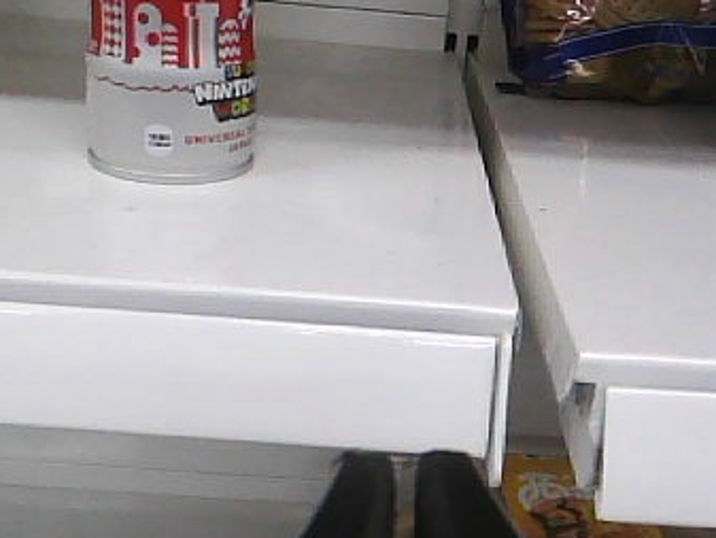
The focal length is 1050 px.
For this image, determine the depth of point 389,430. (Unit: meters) ~0.244 meters
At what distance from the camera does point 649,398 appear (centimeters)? ~22.0 centimeters
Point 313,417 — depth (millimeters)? ~245 millimeters
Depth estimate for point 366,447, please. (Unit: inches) ~9.7 inches
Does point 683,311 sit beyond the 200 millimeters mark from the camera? yes
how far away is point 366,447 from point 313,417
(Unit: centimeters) ~1.4 centimeters
